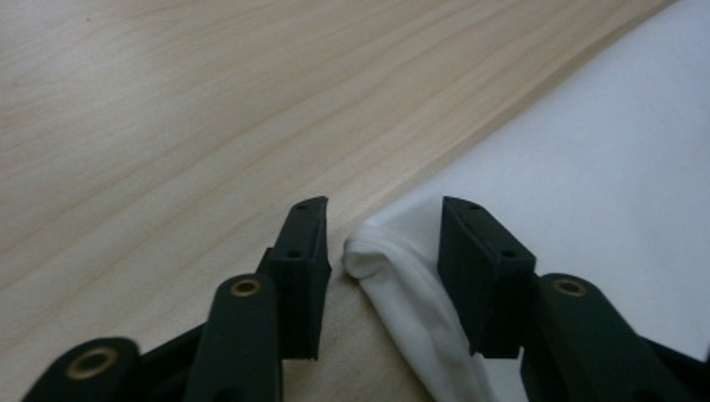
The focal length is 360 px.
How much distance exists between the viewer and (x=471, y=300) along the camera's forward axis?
76 mm

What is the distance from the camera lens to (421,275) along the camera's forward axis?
88 millimetres

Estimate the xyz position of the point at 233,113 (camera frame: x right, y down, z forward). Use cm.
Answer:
(-4.5, -3.3, 13.5)

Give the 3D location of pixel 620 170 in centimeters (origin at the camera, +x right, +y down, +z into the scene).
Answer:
(9.1, -1.1, 12.3)

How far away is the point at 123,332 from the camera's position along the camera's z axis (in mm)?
98

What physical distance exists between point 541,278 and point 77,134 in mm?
146

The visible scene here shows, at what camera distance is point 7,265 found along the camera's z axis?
0.337 feet

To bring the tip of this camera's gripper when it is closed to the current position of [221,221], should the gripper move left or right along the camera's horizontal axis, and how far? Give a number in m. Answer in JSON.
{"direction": "left", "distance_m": 0.052}

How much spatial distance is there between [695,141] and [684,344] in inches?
3.59

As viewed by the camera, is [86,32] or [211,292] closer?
[211,292]

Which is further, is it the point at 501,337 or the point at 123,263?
the point at 123,263

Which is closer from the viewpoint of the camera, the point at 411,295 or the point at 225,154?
the point at 411,295

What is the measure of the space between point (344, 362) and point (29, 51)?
16.2 centimetres

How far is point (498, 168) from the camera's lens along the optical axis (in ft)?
0.381

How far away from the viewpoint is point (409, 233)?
0.318 ft

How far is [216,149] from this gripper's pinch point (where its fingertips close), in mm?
65

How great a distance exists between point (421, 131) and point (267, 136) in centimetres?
5.8

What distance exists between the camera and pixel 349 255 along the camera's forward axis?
0.296 ft

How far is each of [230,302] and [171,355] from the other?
0.045ft

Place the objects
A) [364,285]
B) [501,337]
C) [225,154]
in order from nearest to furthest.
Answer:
[501,337], [364,285], [225,154]

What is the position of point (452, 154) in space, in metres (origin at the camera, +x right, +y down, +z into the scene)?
(0.037, -0.017, 0.136)

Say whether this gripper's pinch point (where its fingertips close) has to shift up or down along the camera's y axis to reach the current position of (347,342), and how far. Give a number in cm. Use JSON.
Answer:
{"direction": "down", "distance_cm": 3.3}

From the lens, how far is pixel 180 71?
5.54 inches

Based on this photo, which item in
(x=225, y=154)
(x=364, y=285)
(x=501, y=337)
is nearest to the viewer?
(x=501, y=337)

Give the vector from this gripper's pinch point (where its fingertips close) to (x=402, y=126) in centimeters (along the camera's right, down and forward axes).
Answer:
(0.9, -3.6, 2.7)

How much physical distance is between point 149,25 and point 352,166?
106 millimetres

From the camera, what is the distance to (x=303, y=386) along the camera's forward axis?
97 millimetres
